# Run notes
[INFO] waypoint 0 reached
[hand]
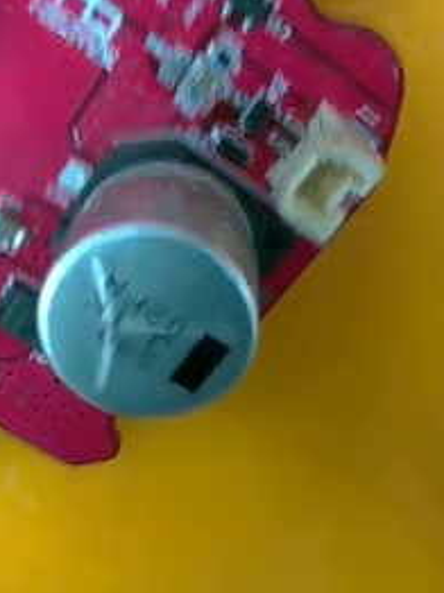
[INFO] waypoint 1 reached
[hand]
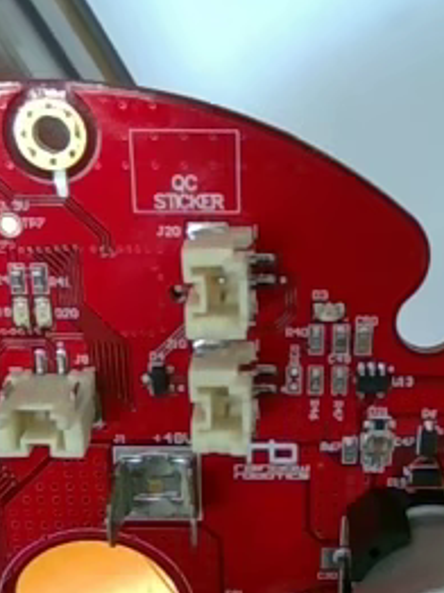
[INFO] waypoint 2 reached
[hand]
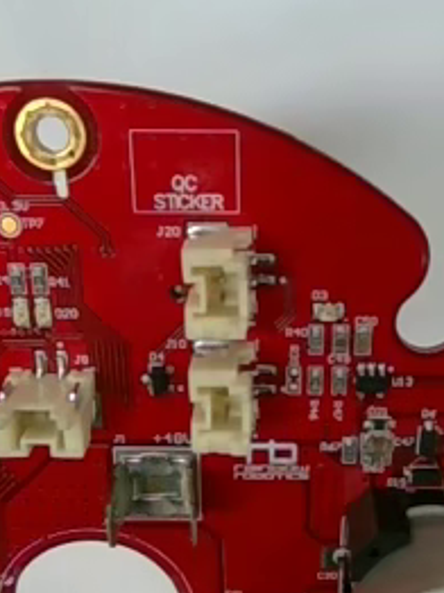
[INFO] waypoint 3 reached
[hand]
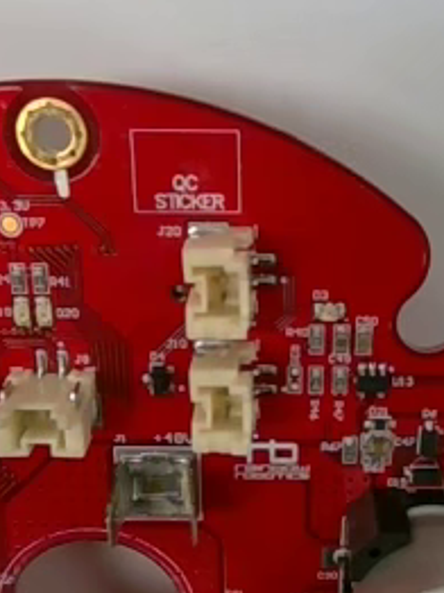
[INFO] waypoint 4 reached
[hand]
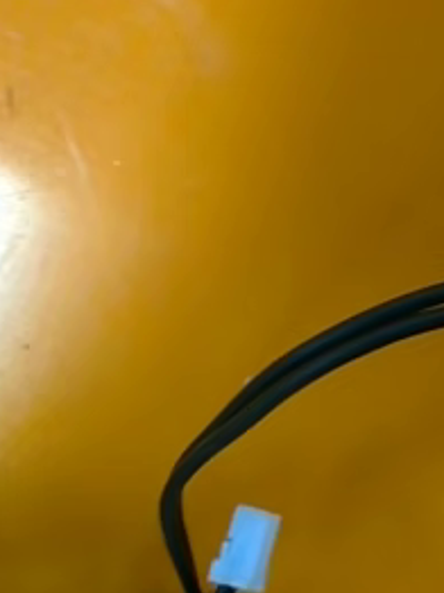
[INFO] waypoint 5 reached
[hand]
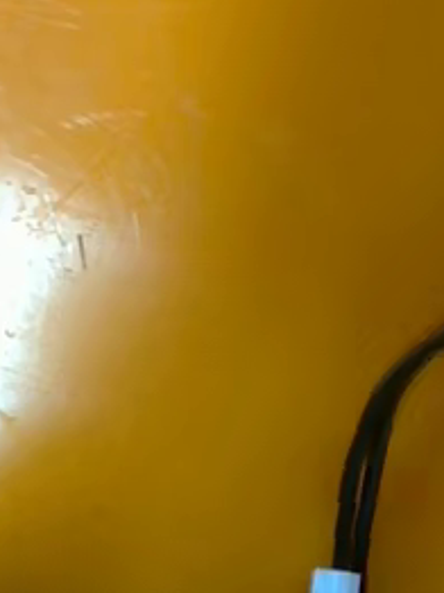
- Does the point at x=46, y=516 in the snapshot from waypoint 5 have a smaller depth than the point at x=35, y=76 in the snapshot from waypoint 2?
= yes
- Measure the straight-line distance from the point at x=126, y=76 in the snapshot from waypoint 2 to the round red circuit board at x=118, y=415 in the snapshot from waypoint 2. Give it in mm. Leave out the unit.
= 76
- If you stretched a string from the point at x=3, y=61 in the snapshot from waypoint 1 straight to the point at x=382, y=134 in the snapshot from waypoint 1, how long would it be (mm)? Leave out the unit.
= 90
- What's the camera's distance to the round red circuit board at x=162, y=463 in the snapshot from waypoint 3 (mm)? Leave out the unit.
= 92
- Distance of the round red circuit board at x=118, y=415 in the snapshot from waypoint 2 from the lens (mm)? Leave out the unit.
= 91
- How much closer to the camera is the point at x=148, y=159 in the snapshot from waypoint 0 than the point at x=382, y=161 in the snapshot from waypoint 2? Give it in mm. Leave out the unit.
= 78
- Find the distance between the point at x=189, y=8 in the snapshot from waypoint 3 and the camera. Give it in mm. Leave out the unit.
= 91
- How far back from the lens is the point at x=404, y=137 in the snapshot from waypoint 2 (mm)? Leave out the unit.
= 153
